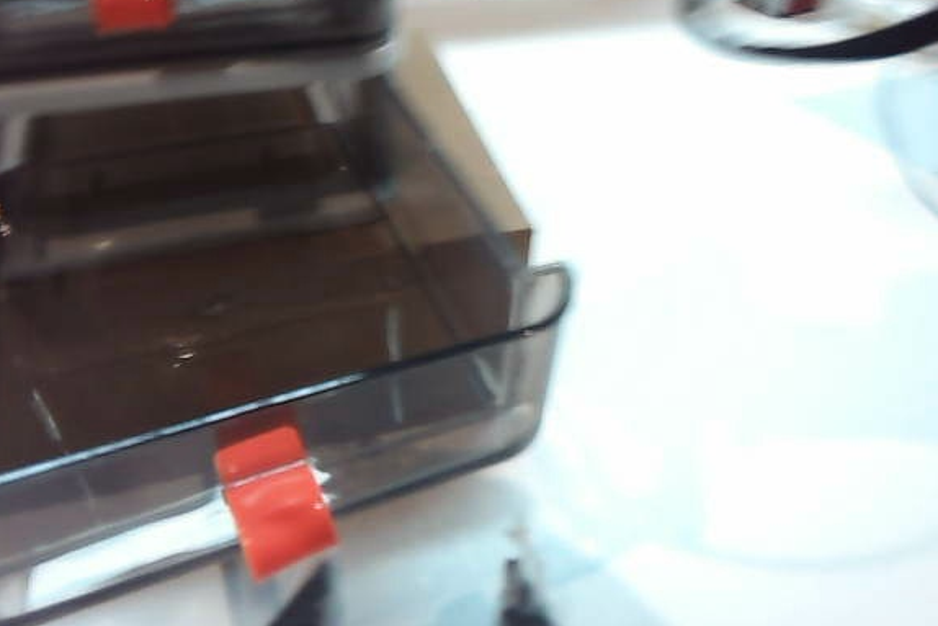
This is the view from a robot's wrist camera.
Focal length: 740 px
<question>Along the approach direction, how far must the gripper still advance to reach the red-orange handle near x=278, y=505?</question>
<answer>3 centimeters</answer>
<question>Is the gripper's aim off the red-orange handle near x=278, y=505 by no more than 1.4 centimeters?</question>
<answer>no</answer>
